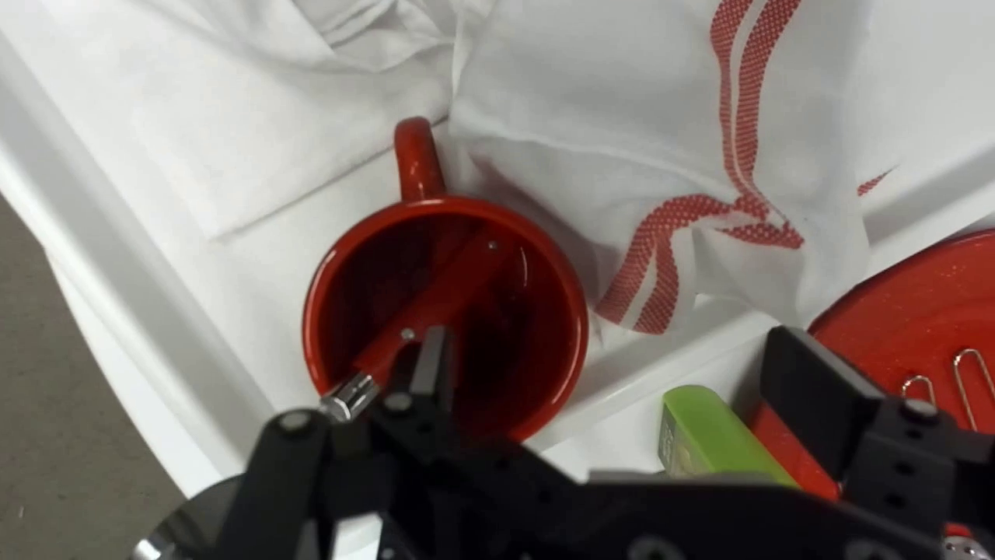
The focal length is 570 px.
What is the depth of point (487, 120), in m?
0.134
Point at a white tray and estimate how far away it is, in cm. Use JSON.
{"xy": [102, 194], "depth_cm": 24.4}
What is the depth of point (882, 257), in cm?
24.2
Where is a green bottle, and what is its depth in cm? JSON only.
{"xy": [722, 435], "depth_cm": 23.7}
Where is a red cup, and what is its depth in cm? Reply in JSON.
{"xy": [521, 334], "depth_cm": 24.1}
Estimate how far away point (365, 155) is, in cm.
23.6
